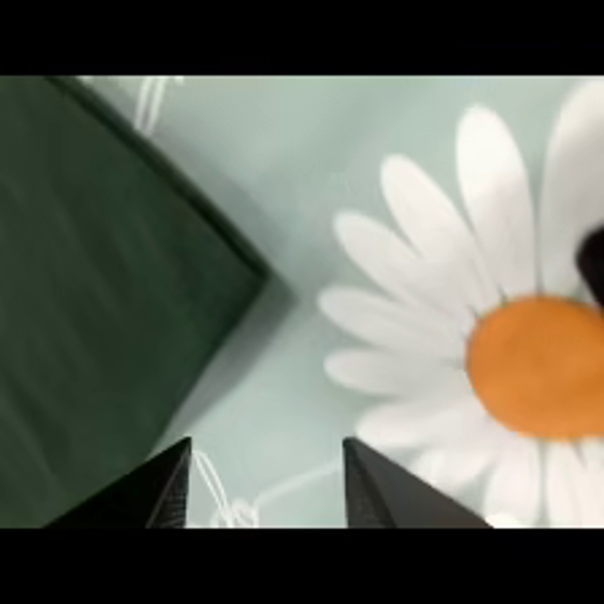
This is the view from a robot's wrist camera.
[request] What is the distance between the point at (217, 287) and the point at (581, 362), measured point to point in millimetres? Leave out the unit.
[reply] 110
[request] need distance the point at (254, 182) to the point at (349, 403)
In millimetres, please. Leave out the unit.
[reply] 78
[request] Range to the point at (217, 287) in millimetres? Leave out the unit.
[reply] 206
